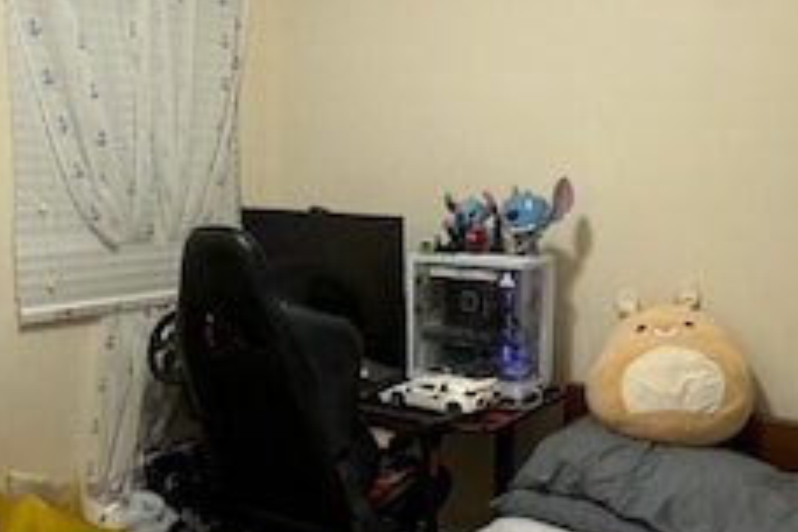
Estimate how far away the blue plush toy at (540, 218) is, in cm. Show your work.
Edges: (498, 220), (575, 201)
True span ≈ 23.2 cm
Apparent span = √((575 - 498)² + (220 - 201)²) = 79 px
Focal length ≈ 910 px
Distance = focal length × true span / apparent span = 910 × 23.2 / 79 = 267.2 cm
